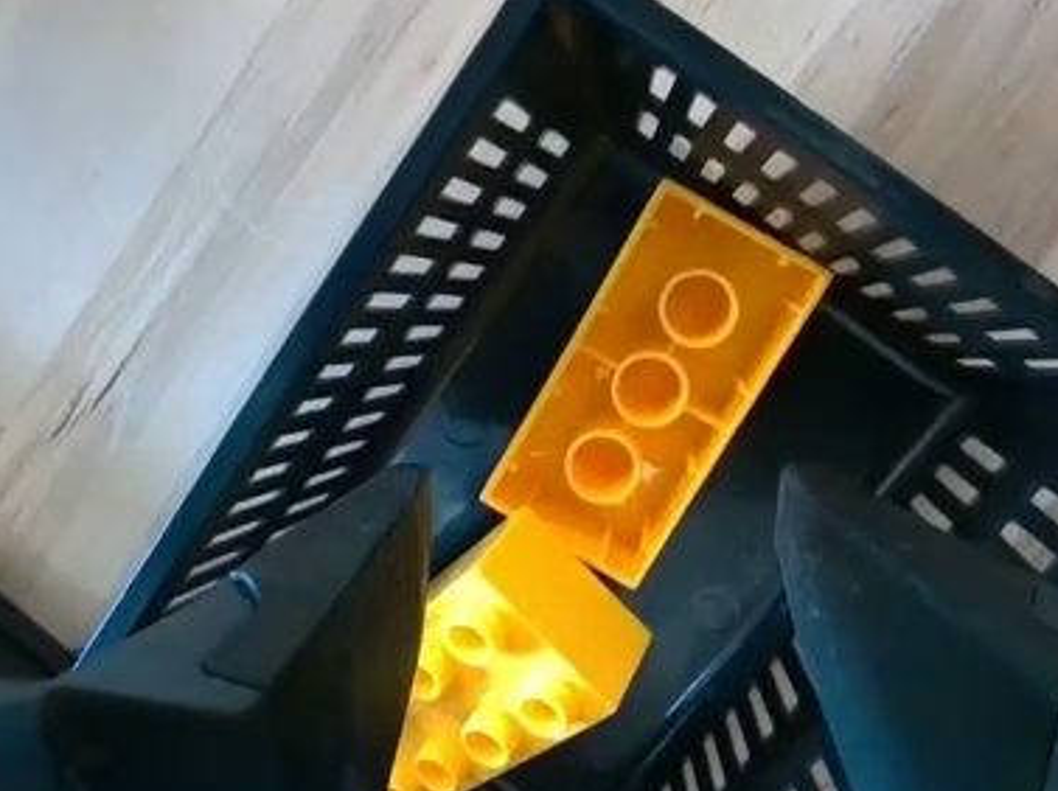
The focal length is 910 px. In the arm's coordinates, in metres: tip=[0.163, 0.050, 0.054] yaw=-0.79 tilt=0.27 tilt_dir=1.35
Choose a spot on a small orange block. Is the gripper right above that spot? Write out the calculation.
Small orange block: at (708, 298)
Spot straight below the gripper: (638, 433)
Offset right in the picture: about 0.011 m
Offset up in the picture: about 0.023 m
Picture right, in the arm's axes = (cos(yaw), sin(yaw)) = (cos(-0.79), sin(-0.79)) = (0.704, -0.710)
Picture up, in the arm's axes = (-sin(yaw), cos(yaw)) = (0.710, 0.704)
Move = offset right * picture right + offset up * picture up = 0.011 * (0.704, -0.710) + 0.023 * (0.710, 0.704) = (0.024, 0.008) m
Target = tip + move = (0.163, 0.050) + (0.024, 0.008) = (0.187, 0.058) m
Distance to move = sqrt(0.024^2 + 0.008^2) = 0.025 m
Lined up (within 0.02 m)? 0.025 >= 0.02, so no
